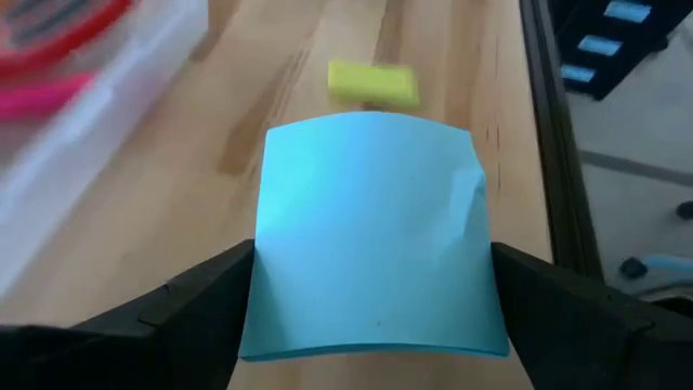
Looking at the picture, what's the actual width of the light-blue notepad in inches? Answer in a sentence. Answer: In reality, the light-blue notepad is 2.5 inches wide.
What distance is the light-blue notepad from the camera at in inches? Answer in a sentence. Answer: The estimated depth of the light-blue notepad from the camera is 3.4 inches.
